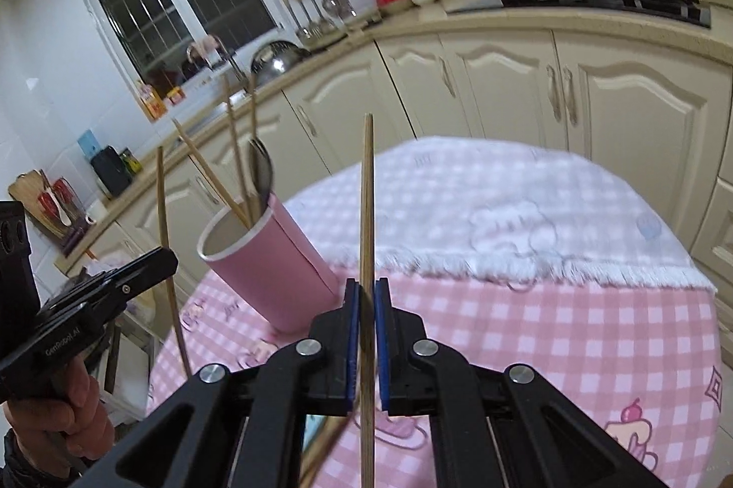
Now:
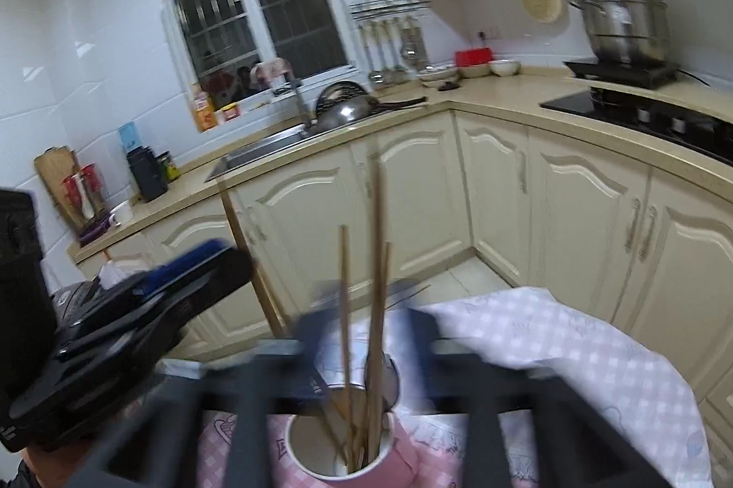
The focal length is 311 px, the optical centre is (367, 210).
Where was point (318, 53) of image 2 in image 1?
[246, 24]
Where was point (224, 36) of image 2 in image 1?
[158, 31]
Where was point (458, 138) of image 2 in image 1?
[386, 65]
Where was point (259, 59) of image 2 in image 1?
[192, 42]
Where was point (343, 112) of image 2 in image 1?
[275, 66]
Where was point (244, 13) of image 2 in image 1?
[172, 6]
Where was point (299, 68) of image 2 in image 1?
[231, 42]
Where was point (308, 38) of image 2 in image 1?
[235, 13]
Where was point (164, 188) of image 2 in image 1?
[129, 179]
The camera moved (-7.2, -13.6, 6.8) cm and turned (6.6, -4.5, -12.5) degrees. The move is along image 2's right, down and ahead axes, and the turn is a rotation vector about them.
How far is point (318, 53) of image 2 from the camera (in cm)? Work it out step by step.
In image 1: (246, 24)
Lens distortion: too large to triangulate
Depth ~ 151.4 cm
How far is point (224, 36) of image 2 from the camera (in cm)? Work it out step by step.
In image 1: (158, 31)
Lens distortion: too large to triangulate
Depth ~ 132.8 cm
